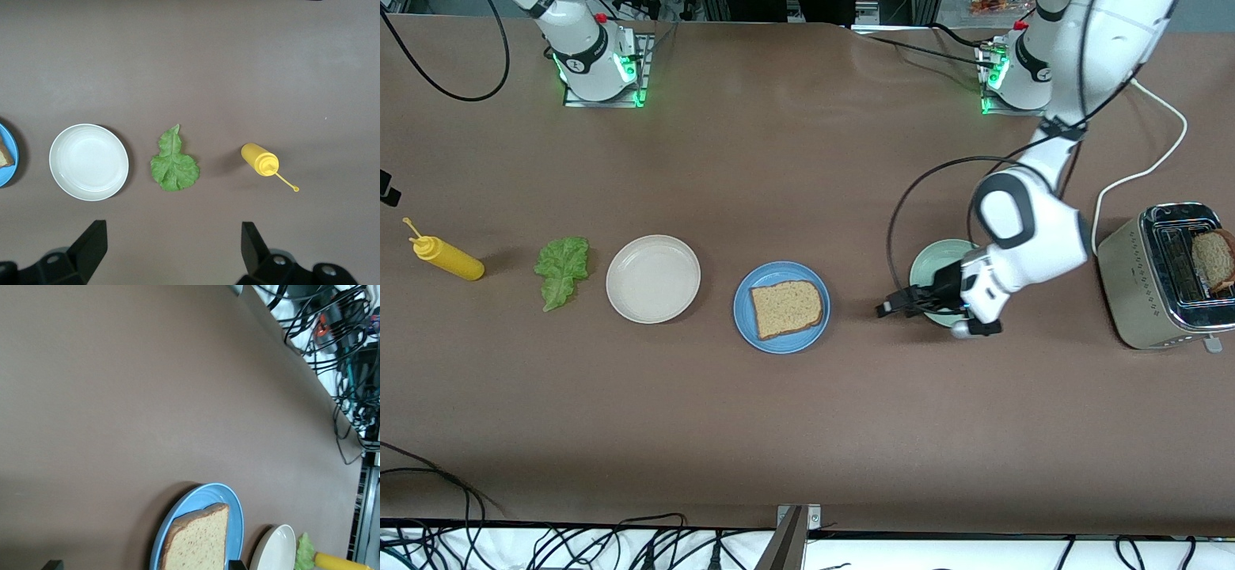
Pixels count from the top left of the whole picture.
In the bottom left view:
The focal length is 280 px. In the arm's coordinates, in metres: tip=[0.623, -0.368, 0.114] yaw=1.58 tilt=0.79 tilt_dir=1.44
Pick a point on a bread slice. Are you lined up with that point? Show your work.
Bread slice: pixel (198, 554)
Where the gripper would land if lowered straight down: (56, 511)
Offset right in the image ~ 0.173 m
Offset up in the image ~ -0.105 m
Image right, in the arm's axes = (cos(yaw), sin(yaw)) = (cos(1.58), sin(1.58)) = (-0.009, 1.000)
Image up, in the arm's axes = (-sin(yaw), cos(yaw)) = (-1.000, -0.009)
Move = offset right * image right + offset up * image up = 0.173 * (-0.009, 1.000) + (-0.105) * (-1.000, -0.009) = (0.103, 0.174) m
Goal = tip + move = (0.623, -0.368) + (0.103, 0.174) = (0.726, -0.194) m
Length of the move = sqrt(0.103**2 + 0.174**2) = 0.202 m
Lined up (within 0.02 m)? 0.202 >= 0.02, so no
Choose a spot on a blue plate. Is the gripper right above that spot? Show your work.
Blue plate: pixel (232, 503)
Where the gripper would land if lowered straight down: (56, 511)
Offset right in the image ~ 0.269 m
Offset up in the image ~ -0.060 m, ignoring height (the point only appears above the landing spot because of the viewpoint)
Image right, in the arm's axes = (cos(yaw), sin(yaw)) = (cos(1.58), sin(1.58)) = (-0.009, 1.000)
Image up, in the arm's axes = (-sin(yaw), cos(yaw)) = (-1.000, -0.009)
Move = offset right * image right + offset up * image up = 0.269 * (-0.009, 1.000) + (-0.060) * (-1.000, -0.009) = (0.058, 0.270) m
Goal = tip + move = (0.623, -0.368) + (0.058, 0.270) = (0.681, -0.098) m
Length of the move = sqrt(0.058**2 + 0.270**2) = 0.276 m
Lined up (within 0.02 m)? 0.276 >= 0.02, so no
